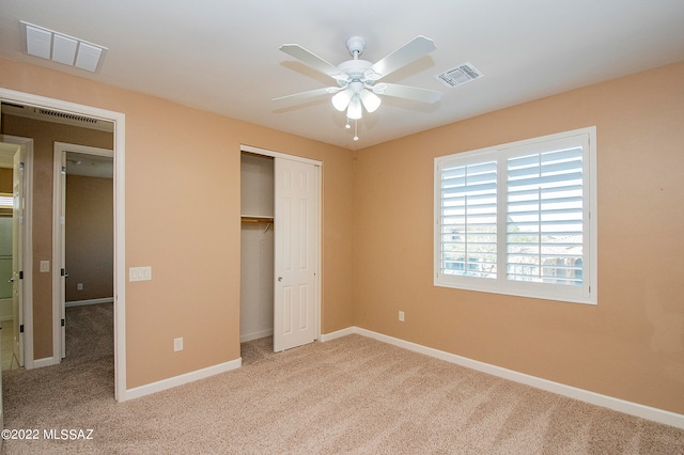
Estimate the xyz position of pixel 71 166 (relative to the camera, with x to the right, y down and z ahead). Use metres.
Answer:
(-5.09, -1.15, 6.10)

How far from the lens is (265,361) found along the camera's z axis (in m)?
3.81

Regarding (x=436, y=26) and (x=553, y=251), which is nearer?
(x=436, y=26)

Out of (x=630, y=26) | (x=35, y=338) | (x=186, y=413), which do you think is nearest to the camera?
(x=630, y=26)

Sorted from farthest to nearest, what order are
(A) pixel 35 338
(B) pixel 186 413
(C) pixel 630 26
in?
(A) pixel 35 338 > (B) pixel 186 413 > (C) pixel 630 26

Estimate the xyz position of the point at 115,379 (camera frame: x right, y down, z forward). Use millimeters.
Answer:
(-1989, 1340, 2857)

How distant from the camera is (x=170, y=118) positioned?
3.21 meters

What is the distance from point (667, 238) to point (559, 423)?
1668mm

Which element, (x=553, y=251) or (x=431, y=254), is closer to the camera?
(x=553, y=251)

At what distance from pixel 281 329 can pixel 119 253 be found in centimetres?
206

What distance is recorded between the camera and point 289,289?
4.30m

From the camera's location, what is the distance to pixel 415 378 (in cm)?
338

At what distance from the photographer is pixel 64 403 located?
2.82 m

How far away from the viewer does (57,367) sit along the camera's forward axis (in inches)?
141

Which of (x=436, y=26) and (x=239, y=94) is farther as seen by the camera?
(x=239, y=94)

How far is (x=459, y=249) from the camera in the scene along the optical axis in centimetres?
375

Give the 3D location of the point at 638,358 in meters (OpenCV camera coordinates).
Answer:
(2.40, 1.06, 2.62)

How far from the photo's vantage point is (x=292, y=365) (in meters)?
3.69

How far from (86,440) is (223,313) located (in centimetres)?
149

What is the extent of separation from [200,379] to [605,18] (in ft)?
14.4

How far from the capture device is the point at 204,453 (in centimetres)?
221

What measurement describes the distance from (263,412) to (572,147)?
358 cm

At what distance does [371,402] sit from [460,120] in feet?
10.2
